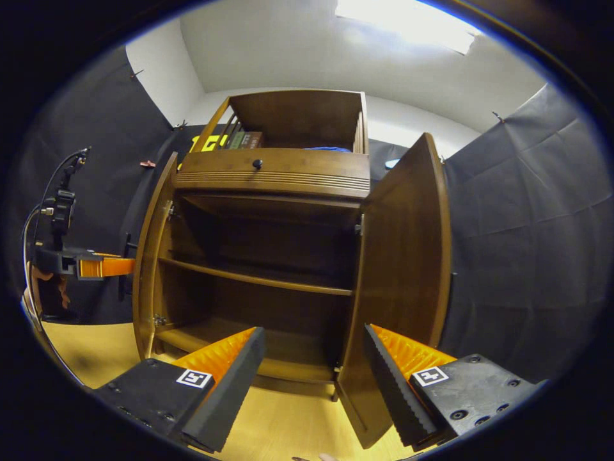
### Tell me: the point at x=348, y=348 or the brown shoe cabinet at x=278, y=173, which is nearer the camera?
the point at x=348, y=348

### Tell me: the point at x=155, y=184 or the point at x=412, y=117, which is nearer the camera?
the point at x=155, y=184

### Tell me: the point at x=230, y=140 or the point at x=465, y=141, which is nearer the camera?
the point at x=230, y=140

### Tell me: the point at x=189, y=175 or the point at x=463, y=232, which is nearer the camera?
the point at x=189, y=175

